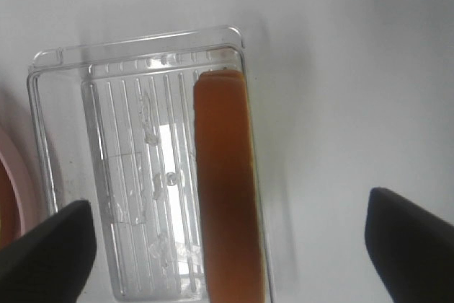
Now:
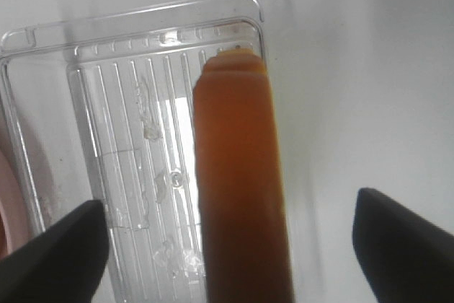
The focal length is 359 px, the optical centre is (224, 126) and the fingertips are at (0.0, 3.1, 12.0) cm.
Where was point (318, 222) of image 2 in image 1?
[292, 218]
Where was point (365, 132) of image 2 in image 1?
[331, 139]
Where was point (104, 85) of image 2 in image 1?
[113, 98]
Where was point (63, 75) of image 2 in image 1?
[77, 89]
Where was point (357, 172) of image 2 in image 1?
[325, 173]
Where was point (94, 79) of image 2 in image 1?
[104, 93]
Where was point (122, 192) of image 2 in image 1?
[124, 190]
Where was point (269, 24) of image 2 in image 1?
[249, 51]
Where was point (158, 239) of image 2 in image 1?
[154, 232]
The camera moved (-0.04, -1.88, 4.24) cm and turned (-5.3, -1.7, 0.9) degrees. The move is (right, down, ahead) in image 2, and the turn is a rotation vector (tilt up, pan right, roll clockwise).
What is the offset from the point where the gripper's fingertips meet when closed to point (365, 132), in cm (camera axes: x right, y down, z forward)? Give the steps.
Same point in image 1: (331, 139)
Lens distortion: small
Without the rotation = (331, 139) rotated by (5.3, 1.7, -0.9) degrees = (343, 104)
Shift in y = 104 − 132 = -28 px
Pixels from centre = 104 − 126 = -22 px
Depth = (focal length × move down − pixels from centre × move ahead) / shift = (359 × (-1.88) − (-22) × 4.24) / (-28) = (-674.92 − (-93.28)) / (-28) = -581.64 / (-28) = 20.8 cm
Right of the camera = (x − centre x) × depth / focal length = (365 − 224) × 20.8 / 359 = 8.2 cm
Down from the camera = (y − centre y) × depth / focal length = (132 − 126) × 20.8 / 359 = 0.3 cm
From the fingertips = (right, down, depth) − fingertips = (8.2, 0.3, 20.8) − (0.0, 3.1, 12.0) = (8.2, -2.8, 8.8) cm
Between the fingers? no
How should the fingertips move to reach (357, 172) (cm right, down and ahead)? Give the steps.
Same point in image 1: (325, 173)
Lens distortion: small
Without the rotation = (325, 173) rotated by (5.3, 1.7, -0.9) degrees = (336, 138)
Shift in y = 138 − 172 = -34 px
Pixels from centre = 138 − 126 = 12 px
Depth = (focal length × move down − pixels from centre × move ahead) / shift = (359 × (-1.88) − 12 × 4.24) / (-34) = (-674.92 − 50.88) / (-34) = -725.8 / (-34) = 21.3 cm
Right of the camera = (x − centre x) × depth / focal length = (357 − 224) × 21.3 / 359 = 7.9 cm
Down from the camera = (y − centre y) × depth / focal length = (172 − 126) × 21.3 / 359 = 2.7 cm
From the fingertips = (right, down, depth) − fingertips = (7.9, 2.7, 21.3) − (0.0, 3.1, 12.0) = (7.9, -0.4, 9.3) cm
Between the fingers? no
